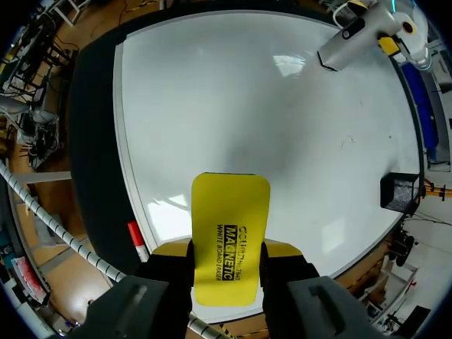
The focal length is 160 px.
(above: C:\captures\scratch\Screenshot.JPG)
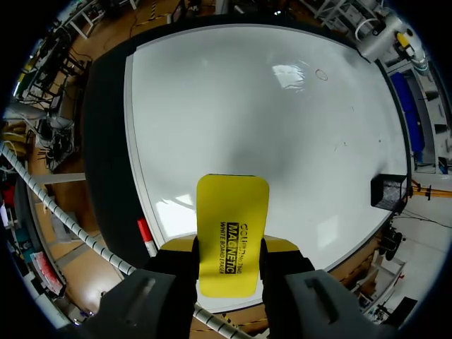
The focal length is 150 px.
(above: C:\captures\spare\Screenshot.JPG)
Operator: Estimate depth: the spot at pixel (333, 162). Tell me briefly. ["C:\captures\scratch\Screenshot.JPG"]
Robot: Roughly 22.1 centimetres from the viewpoint.
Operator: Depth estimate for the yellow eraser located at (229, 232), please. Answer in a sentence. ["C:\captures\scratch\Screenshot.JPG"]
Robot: That's 9.0 centimetres.
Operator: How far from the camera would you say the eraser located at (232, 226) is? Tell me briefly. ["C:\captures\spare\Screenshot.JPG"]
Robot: About 9.0 centimetres from the camera.
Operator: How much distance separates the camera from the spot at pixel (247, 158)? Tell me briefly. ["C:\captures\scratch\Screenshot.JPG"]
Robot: Close to 20.9 centimetres.
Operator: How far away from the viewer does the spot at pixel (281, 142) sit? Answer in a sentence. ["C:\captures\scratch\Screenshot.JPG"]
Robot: I'd estimate 21.2 centimetres.
